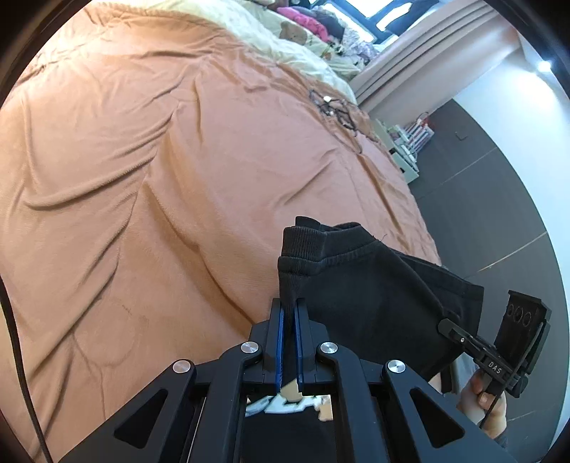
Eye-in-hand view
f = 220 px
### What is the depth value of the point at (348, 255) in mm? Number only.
138

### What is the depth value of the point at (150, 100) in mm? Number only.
229

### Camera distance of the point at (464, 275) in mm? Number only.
1100

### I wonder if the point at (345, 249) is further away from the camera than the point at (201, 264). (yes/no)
No.

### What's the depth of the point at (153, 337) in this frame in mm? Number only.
139

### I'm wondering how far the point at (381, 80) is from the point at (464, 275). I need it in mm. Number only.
1418

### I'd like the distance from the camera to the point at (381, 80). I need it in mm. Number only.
1045

